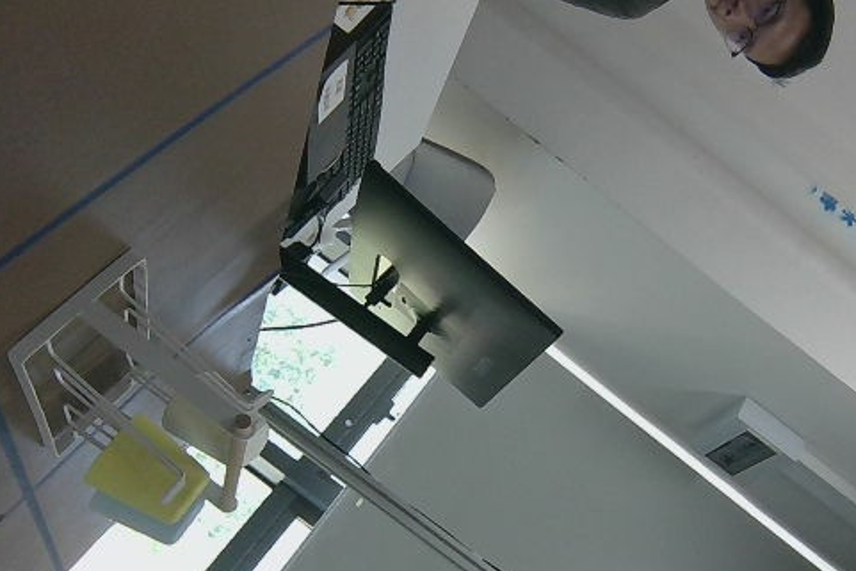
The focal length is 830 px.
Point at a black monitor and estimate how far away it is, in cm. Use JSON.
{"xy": [436, 305], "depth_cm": 117.7}
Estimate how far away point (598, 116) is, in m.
2.447
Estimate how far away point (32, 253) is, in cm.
56.3
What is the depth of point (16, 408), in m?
0.698
